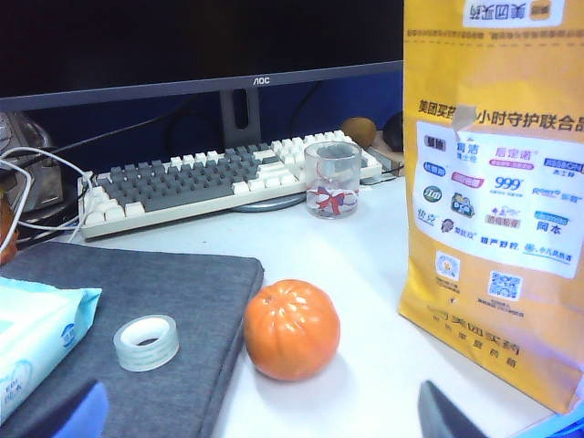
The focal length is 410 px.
<question>How far away from the fingertips is the yellow paper bag @ (494, 67)?</question>
<answer>221 mm, roughly.</answer>
<question>Teleop check — nudging the hand 78 mm forward, would it still be short of the glossy orange @ (290, 324)? Write 1 for yes and 0 for no.</question>
<answer>1</answer>
<question>How far do I need to slide sideways to line up with the glossy orange @ (290, 324)?</question>
<answer>1 mm right, roughly.</answer>
